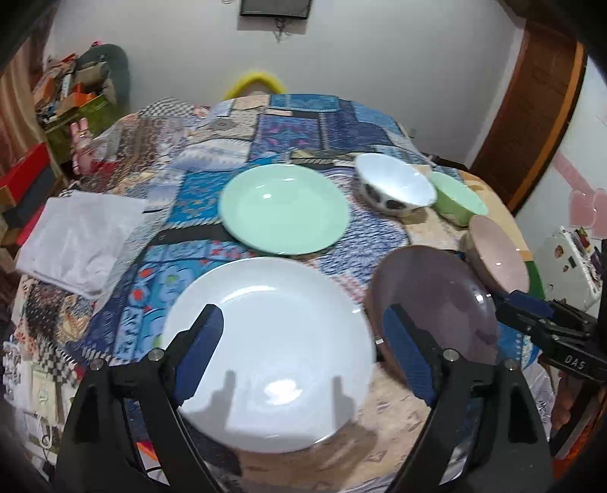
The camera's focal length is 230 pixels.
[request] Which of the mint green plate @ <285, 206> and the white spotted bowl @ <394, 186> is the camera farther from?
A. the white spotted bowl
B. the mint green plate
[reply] A
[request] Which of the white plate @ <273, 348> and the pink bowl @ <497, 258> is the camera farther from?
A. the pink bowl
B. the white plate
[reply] A
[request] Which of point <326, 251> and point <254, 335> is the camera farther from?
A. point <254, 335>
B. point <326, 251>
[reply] B
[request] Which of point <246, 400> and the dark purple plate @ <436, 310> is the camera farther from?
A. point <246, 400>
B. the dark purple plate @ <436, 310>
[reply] B
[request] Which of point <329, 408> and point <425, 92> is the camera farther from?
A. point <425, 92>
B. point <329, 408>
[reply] A
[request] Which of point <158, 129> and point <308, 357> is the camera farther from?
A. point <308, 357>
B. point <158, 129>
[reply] B
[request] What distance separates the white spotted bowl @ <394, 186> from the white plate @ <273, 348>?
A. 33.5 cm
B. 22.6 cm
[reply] A
